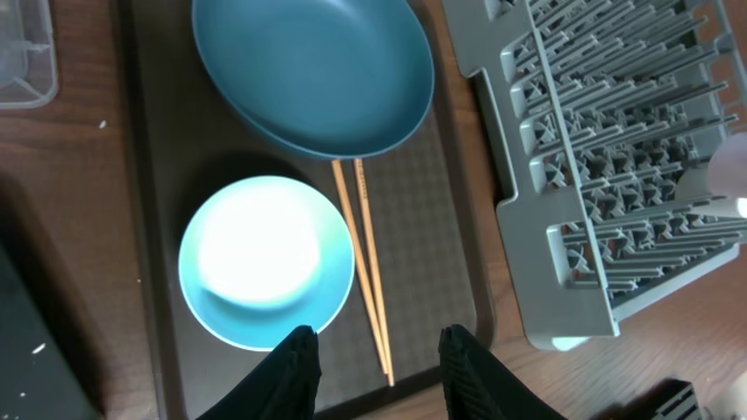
How far are the pincers' tips from the bowl at (265, 250)? I need it in mm.
=> The gap is 225 millimeters.
Does the blue plate at (320, 63) lie left or right of the jaws?
=> Left, as far as I can tell.
distance from camera to the blue plate at (320, 63)? I need it in mm.
=> The blue plate at (320, 63) sits about 352 millimeters away.
